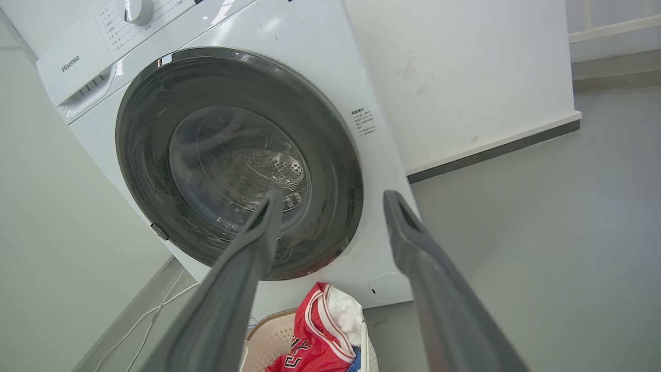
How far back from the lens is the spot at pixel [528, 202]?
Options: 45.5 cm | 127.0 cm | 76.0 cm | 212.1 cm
76.0 cm
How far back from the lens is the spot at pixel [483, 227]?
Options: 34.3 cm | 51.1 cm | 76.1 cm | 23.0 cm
76.1 cm
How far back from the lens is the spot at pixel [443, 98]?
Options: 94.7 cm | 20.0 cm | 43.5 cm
94.7 cm
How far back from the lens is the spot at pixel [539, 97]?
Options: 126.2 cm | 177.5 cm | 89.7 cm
89.7 cm
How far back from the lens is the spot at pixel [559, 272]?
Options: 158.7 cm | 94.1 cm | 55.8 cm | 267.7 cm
55.8 cm
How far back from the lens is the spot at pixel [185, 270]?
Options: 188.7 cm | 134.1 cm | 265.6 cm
134.1 cm
